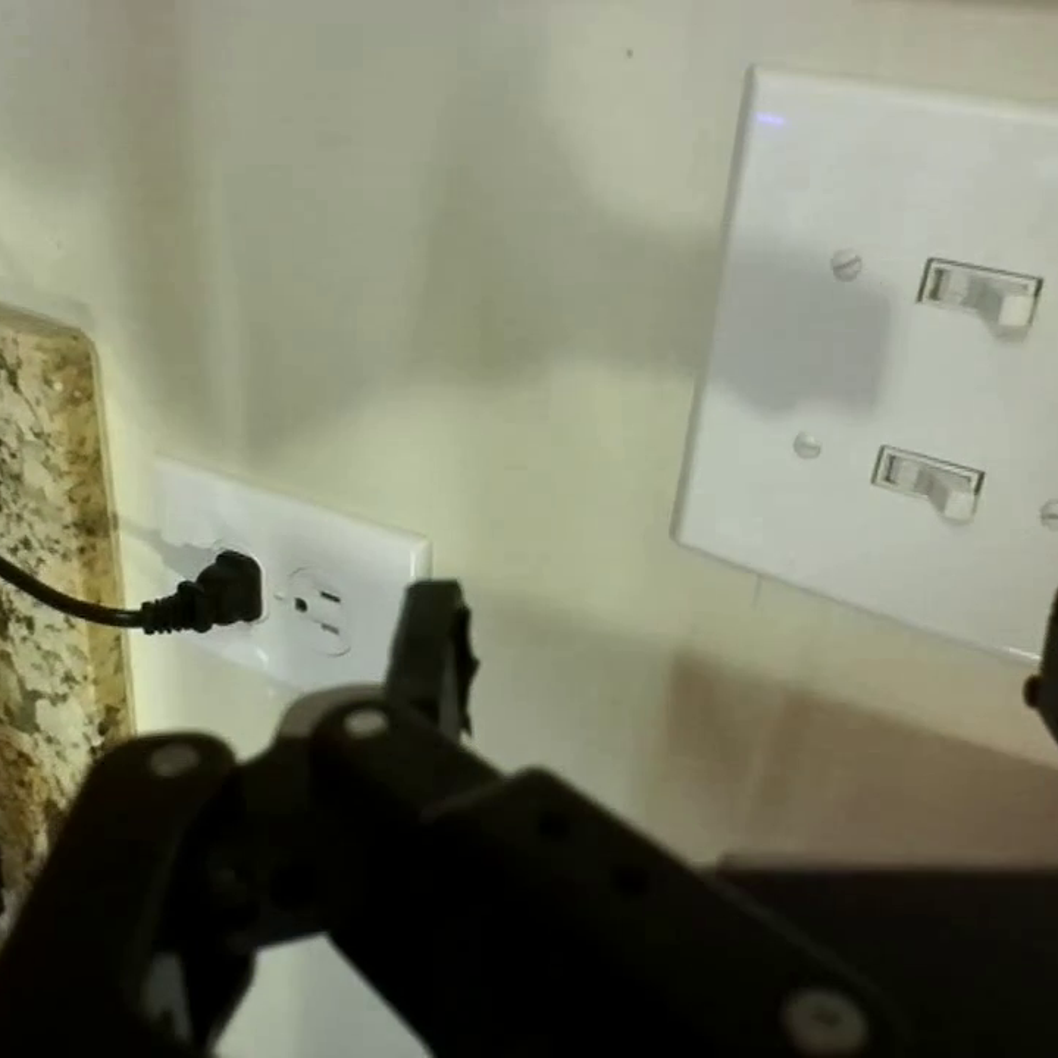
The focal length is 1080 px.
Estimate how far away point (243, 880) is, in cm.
11.2
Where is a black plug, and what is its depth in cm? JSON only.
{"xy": [215, 600], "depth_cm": 39.0}
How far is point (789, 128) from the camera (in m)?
0.251
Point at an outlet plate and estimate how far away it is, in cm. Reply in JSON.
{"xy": [346, 563], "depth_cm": 37.6}
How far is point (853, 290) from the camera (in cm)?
25.5
